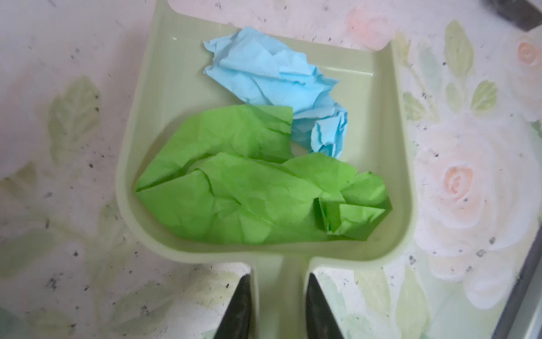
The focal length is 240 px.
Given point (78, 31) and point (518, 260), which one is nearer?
point (78, 31)

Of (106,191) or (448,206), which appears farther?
(448,206)

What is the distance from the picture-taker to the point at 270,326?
0.080 m

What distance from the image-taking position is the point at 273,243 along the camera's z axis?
10.7cm

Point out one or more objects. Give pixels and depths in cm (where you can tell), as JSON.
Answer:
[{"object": "pale green dustpan", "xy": [154, 98]}, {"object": "light blue scrap", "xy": [270, 73], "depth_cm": 11.2}, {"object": "green scrap", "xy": [241, 193], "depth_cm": 9.6}]

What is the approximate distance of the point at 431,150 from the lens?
18.5 centimetres

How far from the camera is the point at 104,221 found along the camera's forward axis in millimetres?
145

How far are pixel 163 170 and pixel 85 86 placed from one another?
0.109 meters

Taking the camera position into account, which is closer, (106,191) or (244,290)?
(244,290)

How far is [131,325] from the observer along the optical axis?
14.2 centimetres

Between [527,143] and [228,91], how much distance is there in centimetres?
26.3

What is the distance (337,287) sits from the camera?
16.2cm

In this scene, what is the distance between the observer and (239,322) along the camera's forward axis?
0.241 feet

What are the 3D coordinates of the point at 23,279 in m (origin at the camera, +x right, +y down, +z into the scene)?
(-0.135, 0.056, 0.137)

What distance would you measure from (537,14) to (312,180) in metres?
0.277

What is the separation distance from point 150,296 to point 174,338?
2.6 cm

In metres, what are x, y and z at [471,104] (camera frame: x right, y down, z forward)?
(0.174, -0.053, 0.196)

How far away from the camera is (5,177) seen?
140 millimetres
